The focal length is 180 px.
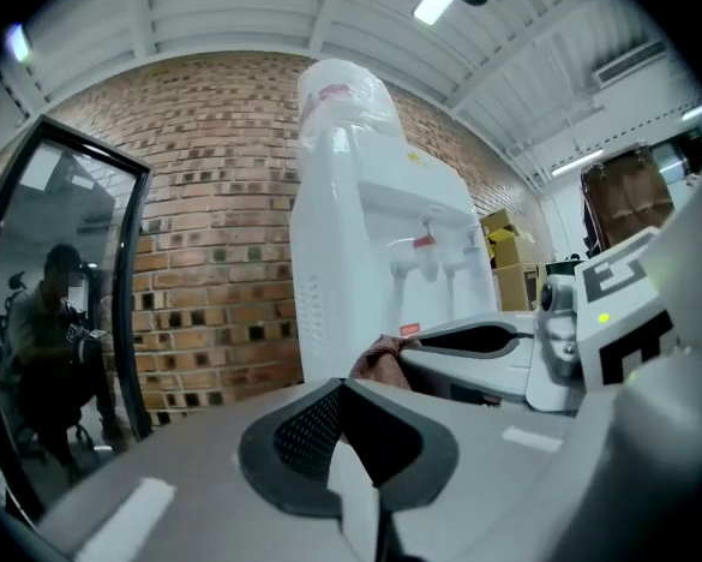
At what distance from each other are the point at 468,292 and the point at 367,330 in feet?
0.771

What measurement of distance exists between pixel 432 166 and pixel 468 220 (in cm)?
11.7

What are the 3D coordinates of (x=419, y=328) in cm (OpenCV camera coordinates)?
(8.8, 6.0, 22.1)

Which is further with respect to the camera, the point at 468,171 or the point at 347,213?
the point at 468,171

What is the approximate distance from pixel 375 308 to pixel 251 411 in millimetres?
123

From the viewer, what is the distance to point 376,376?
0.426 ft

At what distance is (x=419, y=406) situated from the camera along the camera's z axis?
0.070m

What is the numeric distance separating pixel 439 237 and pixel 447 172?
12.3 cm

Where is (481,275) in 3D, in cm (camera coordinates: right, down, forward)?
(22.9, -1.1, 28.2)

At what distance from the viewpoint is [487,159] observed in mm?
1615

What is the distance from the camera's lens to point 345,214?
165mm

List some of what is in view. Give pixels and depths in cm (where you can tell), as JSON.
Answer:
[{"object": "cloth", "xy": [378, 360], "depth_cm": 13.4}, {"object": "dispenser", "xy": [371, 234]}]

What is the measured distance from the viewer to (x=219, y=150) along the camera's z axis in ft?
1.645

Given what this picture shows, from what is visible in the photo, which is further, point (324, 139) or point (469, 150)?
point (469, 150)

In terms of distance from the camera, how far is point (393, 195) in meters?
0.208

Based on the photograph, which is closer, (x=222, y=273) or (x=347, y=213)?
(x=347, y=213)

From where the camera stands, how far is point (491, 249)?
0.665 meters

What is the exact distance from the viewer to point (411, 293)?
225mm
